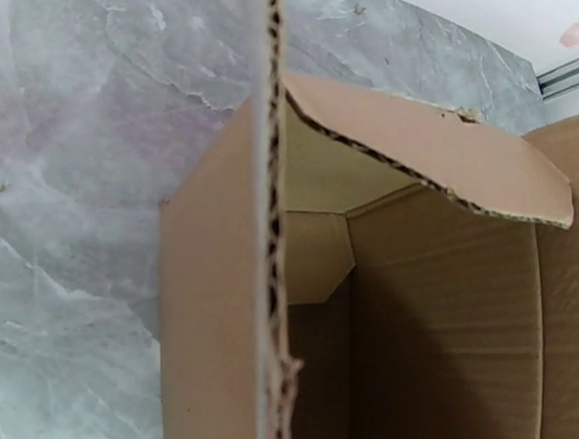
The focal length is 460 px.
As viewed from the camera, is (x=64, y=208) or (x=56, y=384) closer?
(x=56, y=384)

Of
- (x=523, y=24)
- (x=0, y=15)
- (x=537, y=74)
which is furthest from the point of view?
(x=537, y=74)

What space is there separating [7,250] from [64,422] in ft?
0.341

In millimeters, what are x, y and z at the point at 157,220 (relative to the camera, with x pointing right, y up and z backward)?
(-80, 0, -275)

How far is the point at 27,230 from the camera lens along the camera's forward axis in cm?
23.4

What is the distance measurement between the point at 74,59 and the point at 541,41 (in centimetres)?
56.7

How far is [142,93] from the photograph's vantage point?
287 mm

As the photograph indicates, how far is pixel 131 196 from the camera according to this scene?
0.886 ft

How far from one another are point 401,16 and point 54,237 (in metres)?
0.394

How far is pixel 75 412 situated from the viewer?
0.225 metres

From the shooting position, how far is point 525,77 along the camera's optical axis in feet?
1.849

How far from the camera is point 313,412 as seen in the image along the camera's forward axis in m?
0.276

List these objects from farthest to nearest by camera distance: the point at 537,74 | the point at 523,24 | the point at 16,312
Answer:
the point at 537,74 > the point at 523,24 > the point at 16,312

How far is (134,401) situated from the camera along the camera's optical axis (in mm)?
243

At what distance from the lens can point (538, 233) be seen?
0.556 feet

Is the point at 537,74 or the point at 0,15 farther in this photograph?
the point at 537,74

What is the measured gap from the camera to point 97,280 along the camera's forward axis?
0.817 feet

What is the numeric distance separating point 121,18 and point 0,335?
0.741 ft

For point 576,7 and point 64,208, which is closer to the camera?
point 64,208

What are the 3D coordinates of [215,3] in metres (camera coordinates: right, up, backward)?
(-0.057, 0.172, -0.331)

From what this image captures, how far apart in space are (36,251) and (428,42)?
0.421 metres

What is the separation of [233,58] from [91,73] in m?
0.105

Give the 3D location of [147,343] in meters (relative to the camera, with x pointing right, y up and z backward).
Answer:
(-0.084, -0.072, -0.256)
